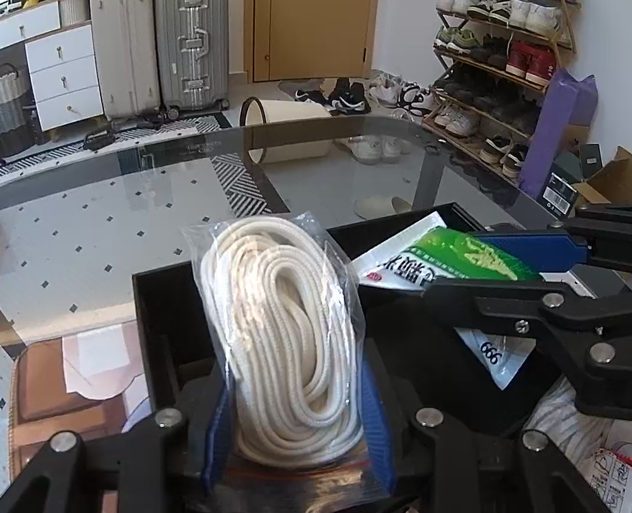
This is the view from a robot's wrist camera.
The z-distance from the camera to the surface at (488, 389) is 7.1 in.
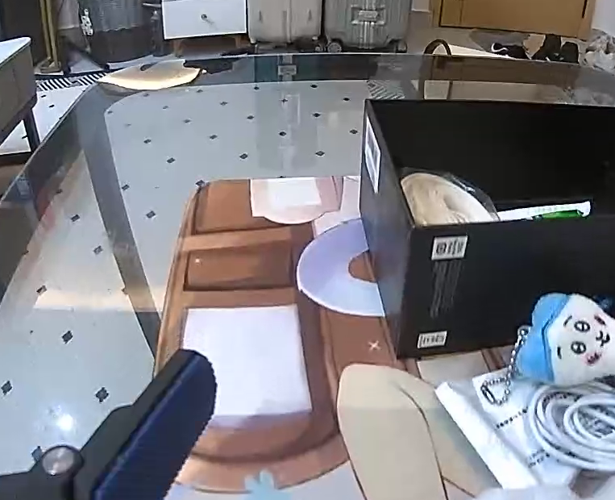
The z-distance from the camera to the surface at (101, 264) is 11.0 in.
